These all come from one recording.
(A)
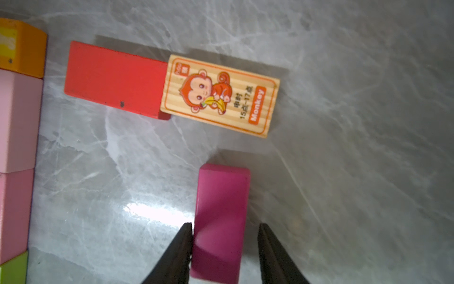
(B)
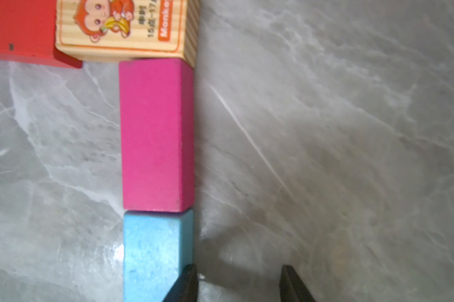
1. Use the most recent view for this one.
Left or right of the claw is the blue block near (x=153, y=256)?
left
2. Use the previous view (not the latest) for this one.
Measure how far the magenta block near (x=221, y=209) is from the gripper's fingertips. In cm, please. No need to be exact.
2 cm
